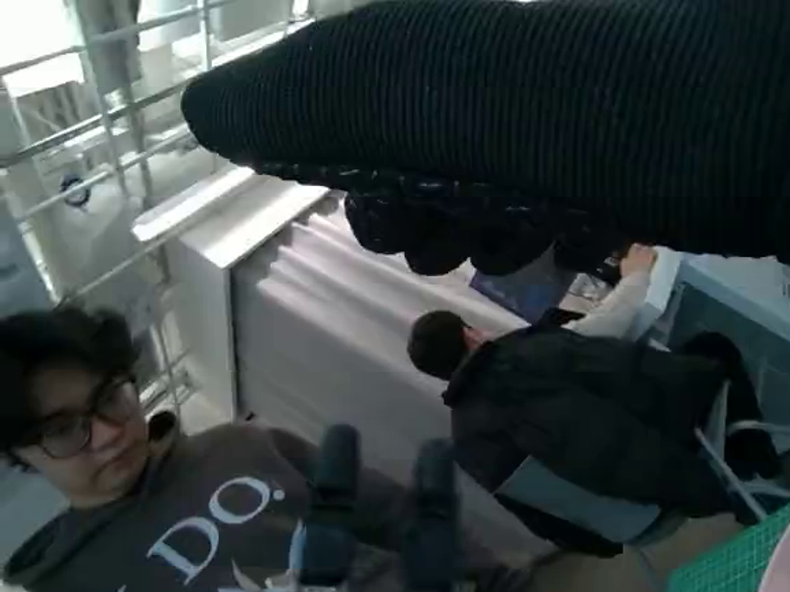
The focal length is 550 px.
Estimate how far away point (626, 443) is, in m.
1.103
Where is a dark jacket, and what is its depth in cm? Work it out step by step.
Pixel: (606, 410)
Endpoints: (581, 486), (599, 338)
Size in pixels = sqrt((599 - 581)^2 + (486 - 338)^2) = 149 px
Physical size: about 31.4 cm
Depth = focal length * physical size / size in pixels = 550 * 31.4 / 149 = 115.9 cm
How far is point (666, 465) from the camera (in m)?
1.089
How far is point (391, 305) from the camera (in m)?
3.004
